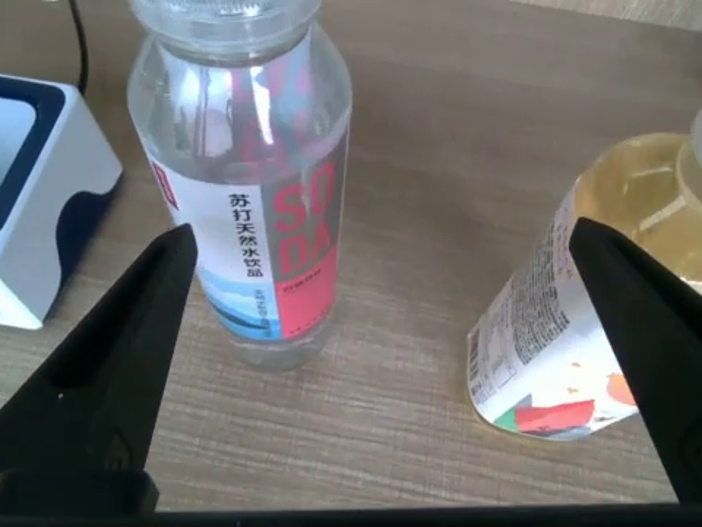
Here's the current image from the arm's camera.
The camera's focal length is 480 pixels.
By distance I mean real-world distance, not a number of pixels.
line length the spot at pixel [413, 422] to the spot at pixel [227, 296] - 116 millimetres
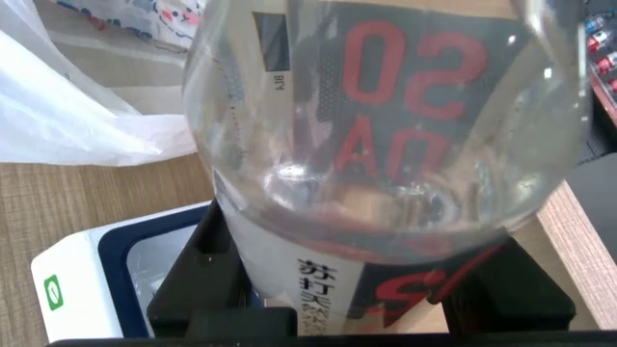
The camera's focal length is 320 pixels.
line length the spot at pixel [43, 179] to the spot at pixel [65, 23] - 138 millimetres
